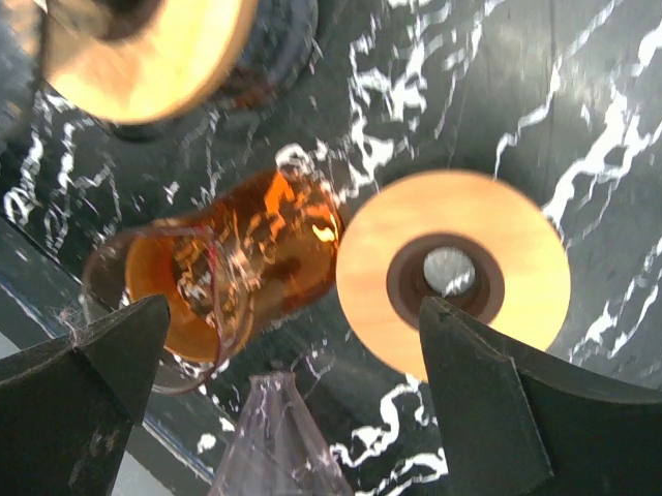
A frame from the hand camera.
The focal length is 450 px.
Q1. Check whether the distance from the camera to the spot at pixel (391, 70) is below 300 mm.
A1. Yes

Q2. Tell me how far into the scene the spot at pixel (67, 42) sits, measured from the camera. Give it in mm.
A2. About 181 mm from the camera.

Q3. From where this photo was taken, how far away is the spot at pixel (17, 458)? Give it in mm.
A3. About 71 mm.

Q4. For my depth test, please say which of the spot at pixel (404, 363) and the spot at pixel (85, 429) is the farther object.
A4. Looks like the spot at pixel (404, 363).

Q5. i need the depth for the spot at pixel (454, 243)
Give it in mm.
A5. Close to 233 mm.

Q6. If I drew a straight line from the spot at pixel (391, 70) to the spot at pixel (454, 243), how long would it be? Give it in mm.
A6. Around 99 mm, point to point.

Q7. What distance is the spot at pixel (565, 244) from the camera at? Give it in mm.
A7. About 239 mm.

